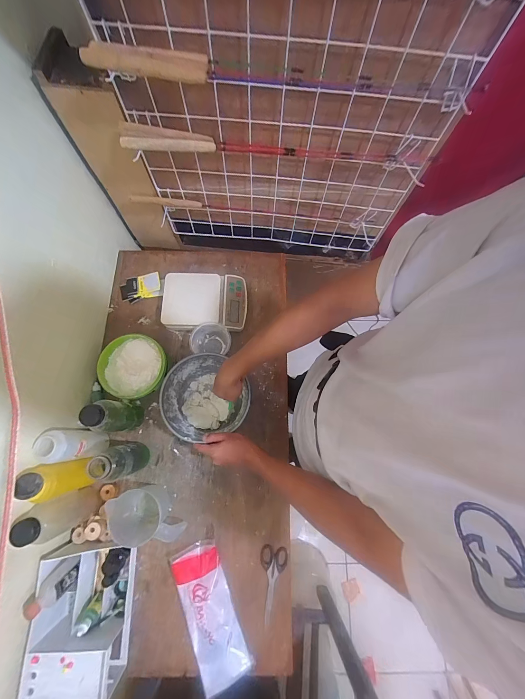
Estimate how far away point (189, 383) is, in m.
0.608
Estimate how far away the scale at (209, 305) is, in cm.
73.9
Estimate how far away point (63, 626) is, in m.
0.488
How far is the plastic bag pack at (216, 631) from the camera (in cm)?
56.8
